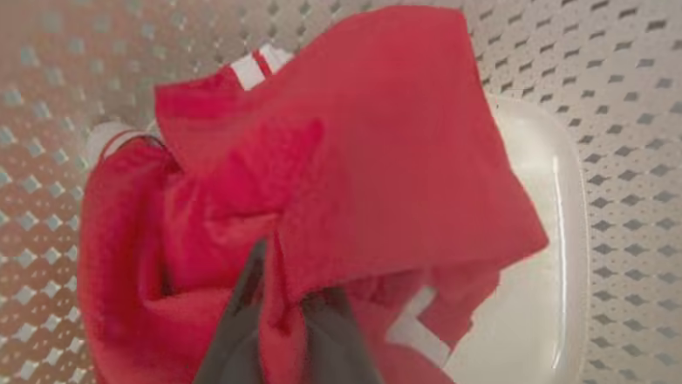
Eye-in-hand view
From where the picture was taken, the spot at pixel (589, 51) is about 19.1 cm away.
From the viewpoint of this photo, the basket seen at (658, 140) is 21.0 cm away.
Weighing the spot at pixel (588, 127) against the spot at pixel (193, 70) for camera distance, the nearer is the spot at pixel (193, 70).
